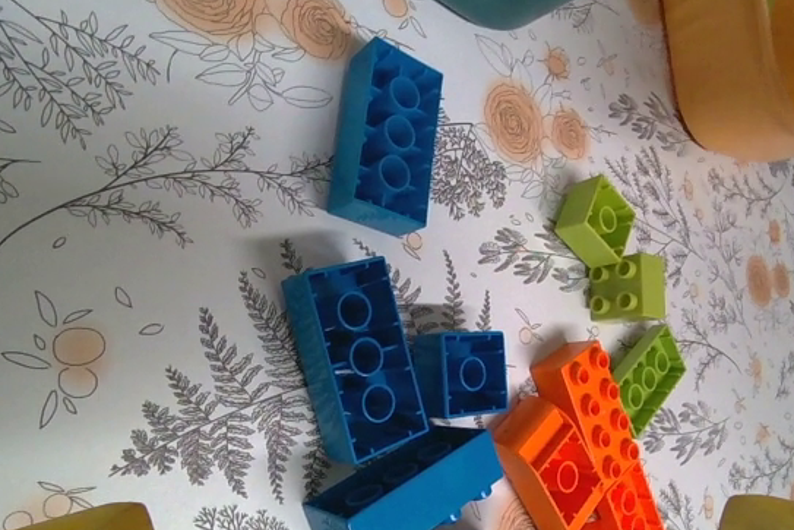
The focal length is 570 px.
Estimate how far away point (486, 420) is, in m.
0.248
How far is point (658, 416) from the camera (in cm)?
32.6
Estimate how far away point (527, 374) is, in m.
0.266
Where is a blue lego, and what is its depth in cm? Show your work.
Position in the image: (386, 125)
Endpoints: (375, 228), (397, 49)
Span in the image = sqrt((397 - 375)^2 + (228 - 49)^2) = 180 px
Actual span ≈ 6.7 cm
Distance = focal length * actual span / span in the image = 570 * 6.7 / 180 = 21.2 cm
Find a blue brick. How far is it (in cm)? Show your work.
Position in the image: (344, 318)
Endpoints: (331, 266), (379, 453)
Span in the image = sqrt((379 - 331)^2 + (453 - 266)^2) = 193 px
Actual span ≈ 6.4 cm
Distance = focal length * actual span / span in the image = 570 * 6.4 / 193 = 18.9 cm
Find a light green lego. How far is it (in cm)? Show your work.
Position in the image: (594, 218)
Endpoints: (567, 193), (624, 250)
Span in the image = sqrt((624 - 567)^2 + (250 - 193)^2) = 81 px
Actual span ≈ 4.0 cm
Distance = focal length * actual span / span in the image = 570 * 4.0 / 81 = 28.1 cm
